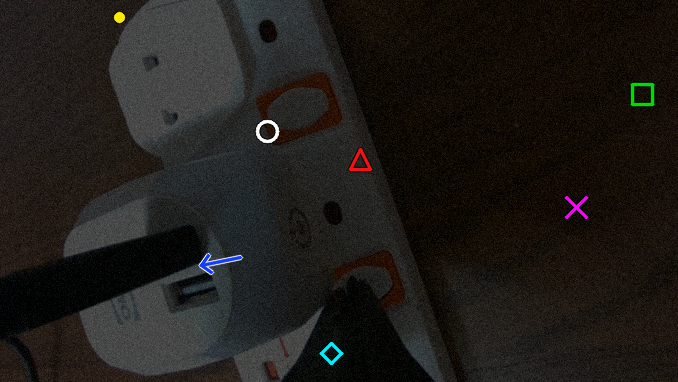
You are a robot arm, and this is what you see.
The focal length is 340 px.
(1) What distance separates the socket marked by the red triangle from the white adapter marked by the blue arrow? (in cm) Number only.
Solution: 5.1
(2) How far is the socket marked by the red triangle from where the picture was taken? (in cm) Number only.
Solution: 9.9
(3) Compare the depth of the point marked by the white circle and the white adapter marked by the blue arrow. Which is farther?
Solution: point marked by the white circle
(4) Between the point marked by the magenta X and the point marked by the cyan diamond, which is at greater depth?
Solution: point marked by the magenta X
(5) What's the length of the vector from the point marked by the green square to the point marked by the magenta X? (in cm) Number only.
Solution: 3.3
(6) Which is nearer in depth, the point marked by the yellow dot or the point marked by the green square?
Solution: point marked by the green square
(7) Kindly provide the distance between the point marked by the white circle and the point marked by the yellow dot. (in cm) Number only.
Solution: 10.1
